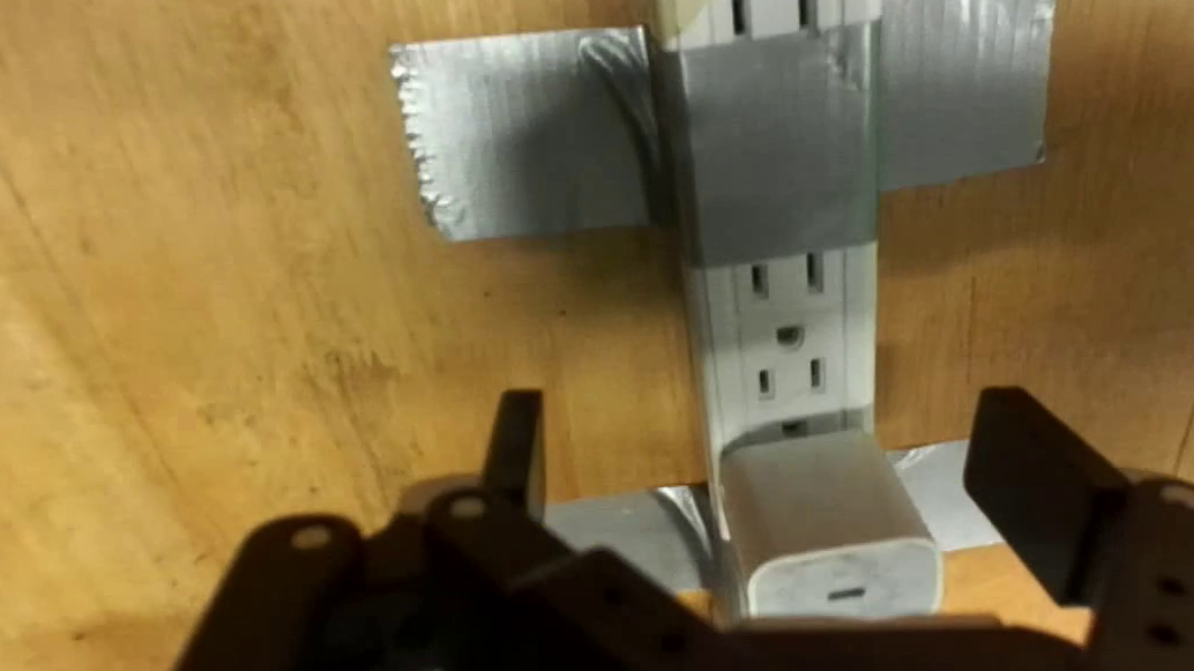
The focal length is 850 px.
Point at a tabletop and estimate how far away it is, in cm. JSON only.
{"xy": [172, 259], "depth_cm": 22.0}
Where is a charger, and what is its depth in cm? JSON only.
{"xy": [829, 535], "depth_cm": 18.9}
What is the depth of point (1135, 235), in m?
0.229
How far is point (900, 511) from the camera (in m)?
0.192
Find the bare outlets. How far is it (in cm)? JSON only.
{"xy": [789, 337], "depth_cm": 21.2}
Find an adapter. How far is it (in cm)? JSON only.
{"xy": [731, 344], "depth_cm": 20.9}
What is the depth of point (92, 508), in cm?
26.3
